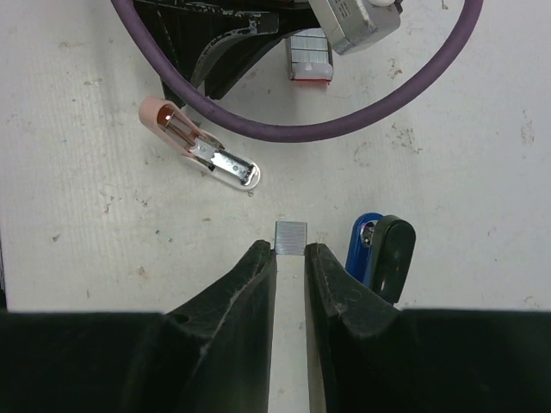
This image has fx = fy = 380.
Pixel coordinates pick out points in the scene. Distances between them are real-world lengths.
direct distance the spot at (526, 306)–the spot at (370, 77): 27.7 cm.
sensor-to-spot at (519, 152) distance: 37.4 cm.
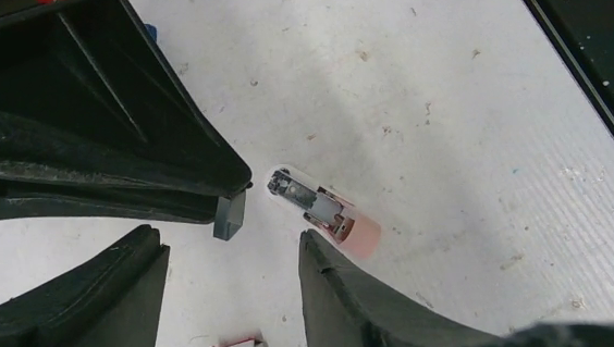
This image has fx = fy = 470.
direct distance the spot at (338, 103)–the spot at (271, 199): 8.1 cm.
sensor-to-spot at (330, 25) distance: 34.3 cm.
